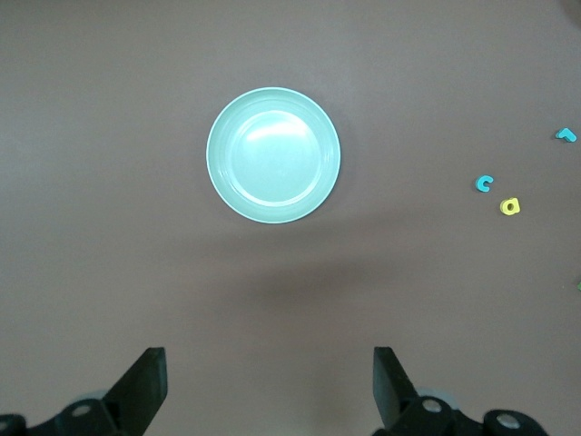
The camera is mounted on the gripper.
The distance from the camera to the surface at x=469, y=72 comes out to 0.510 m.
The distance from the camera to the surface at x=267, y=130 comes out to 0.529 m.
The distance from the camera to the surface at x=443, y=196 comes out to 0.545 m.
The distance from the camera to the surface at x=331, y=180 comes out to 0.526 m.
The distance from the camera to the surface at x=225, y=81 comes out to 0.524 m.
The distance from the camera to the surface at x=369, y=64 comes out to 0.513 m.
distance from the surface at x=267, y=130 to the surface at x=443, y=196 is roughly 0.290 m
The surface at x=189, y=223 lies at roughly 0.567 m from the camera.
